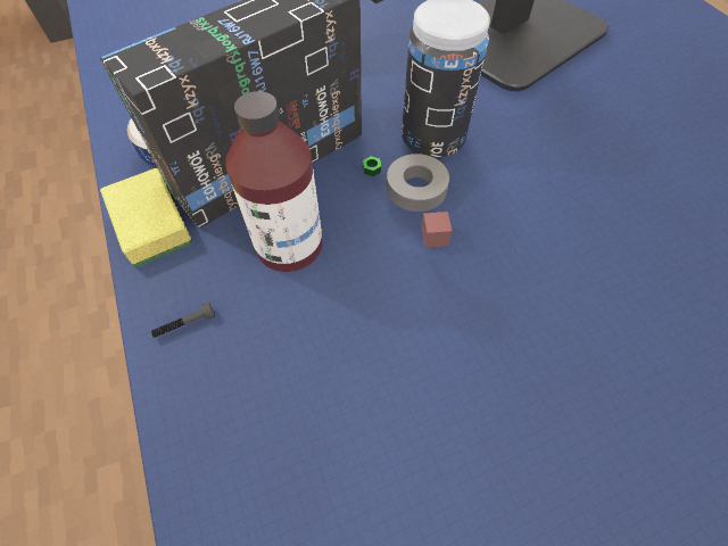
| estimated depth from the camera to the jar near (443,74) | 0.444 m. |
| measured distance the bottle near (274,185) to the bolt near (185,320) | 0.155 m. |
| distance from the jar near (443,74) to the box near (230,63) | 0.195 m. |
